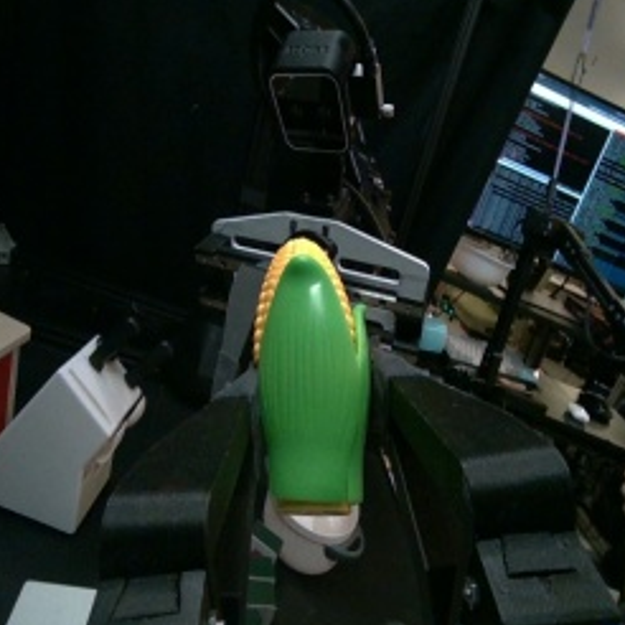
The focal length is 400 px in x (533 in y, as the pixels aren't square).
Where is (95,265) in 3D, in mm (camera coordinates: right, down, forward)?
(-430, -70, 782)

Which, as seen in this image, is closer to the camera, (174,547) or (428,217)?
(174,547)

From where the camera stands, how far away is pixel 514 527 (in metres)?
0.07

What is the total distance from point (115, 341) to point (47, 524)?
160mm

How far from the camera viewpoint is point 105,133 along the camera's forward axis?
72.4 cm

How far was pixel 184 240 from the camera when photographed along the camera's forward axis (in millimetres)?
774

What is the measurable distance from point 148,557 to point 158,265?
0.78 m

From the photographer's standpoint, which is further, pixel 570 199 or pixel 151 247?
pixel 570 199

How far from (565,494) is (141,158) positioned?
2.603ft

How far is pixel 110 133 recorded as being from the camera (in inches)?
28.50

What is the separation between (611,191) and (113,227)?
1.27m

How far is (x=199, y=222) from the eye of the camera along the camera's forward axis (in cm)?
76.7

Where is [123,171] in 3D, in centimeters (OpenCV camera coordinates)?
(-35.4, -19.8, 74.0)

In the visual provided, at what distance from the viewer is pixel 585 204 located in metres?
1.10

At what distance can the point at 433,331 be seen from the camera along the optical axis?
0.97 meters

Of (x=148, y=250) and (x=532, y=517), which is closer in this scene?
(x=532, y=517)

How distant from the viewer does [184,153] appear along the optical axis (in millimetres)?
736

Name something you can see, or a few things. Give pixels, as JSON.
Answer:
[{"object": "corn", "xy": [316, 392]}]
